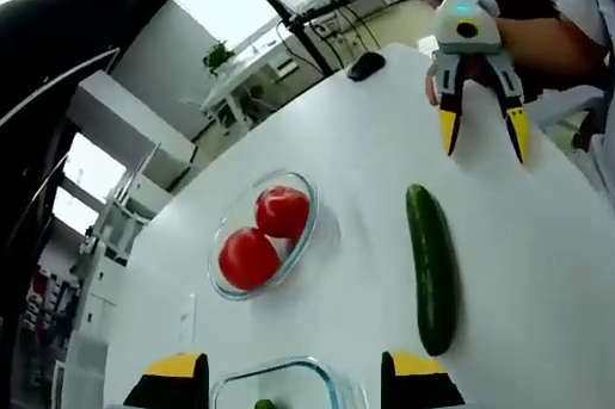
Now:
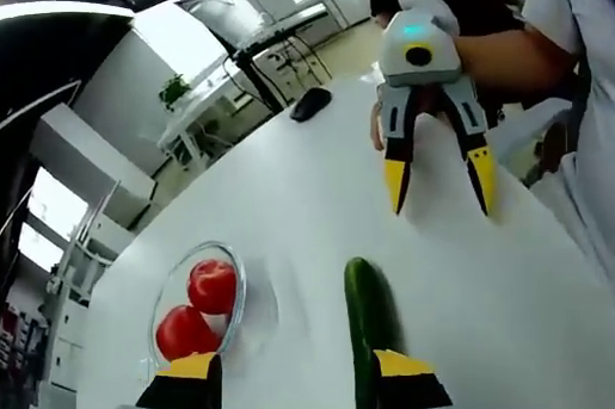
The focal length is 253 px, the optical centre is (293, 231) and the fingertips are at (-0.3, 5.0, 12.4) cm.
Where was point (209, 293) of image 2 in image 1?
[278, 215]
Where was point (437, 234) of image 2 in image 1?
[482, 174]
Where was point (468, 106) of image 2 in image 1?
[507, 74]
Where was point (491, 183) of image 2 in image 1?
[525, 136]
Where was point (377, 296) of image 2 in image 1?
[436, 218]
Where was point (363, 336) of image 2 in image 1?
[426, 247]
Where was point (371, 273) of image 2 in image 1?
[430, 199]
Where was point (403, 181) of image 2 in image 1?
[454, 130]
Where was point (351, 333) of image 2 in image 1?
[415, 245]
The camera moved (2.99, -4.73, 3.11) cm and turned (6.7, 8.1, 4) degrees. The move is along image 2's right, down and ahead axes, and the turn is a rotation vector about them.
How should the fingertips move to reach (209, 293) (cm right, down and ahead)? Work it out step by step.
Match in image 1: (278, 215)
Lens distortion: too large to triangulate
Depth by eye ≈ 24.3 cm
Right of the camera ≈ -8.6 cm
Down from the camera ≈ 6.4 cm
From the fingertips = (right, down, depth) - fingertips = (-8.6, 6.4, 24.3) - (-0.3, 5.0, 12.4) = (-8.3, 1.4, 11.9) cm
If I closed now, would that point be between the fingertips? no
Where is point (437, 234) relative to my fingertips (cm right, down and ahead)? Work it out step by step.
Match in image 1: (482, 174)
Lens distortion: too large to triangulate
Depth by eye ≈ 20.1 cm
Right of the camera ≈ 13.0 cm
Down from the camera ≈ 0.3 cm
From the fingertips = (right, down, depth) - fingertips = (13.0, 0.3, 20.1) - (-0.3, 5.0, 12.4) = (13.3, -4.7, 7.7) cm
If I closed now, would that point be between the fingertips? no
